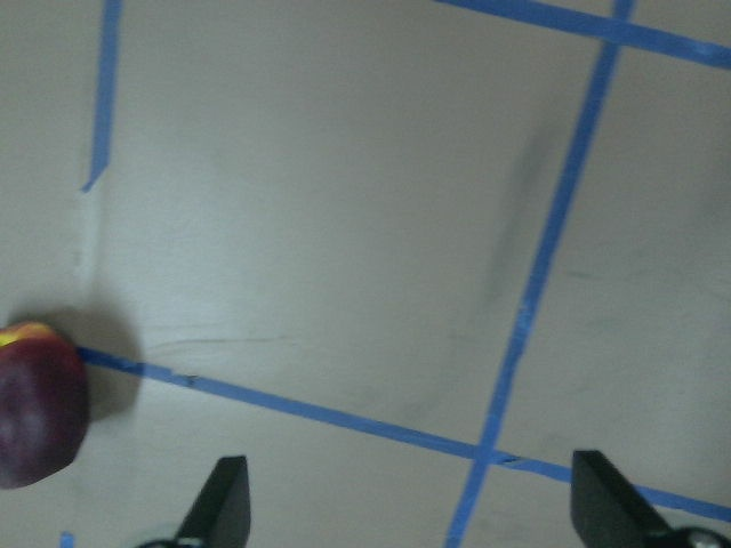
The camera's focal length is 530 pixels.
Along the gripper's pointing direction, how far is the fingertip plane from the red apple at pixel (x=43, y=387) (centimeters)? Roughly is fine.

11 centimeters.

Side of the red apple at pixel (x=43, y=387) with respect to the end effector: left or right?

Left, as far as I can tell.

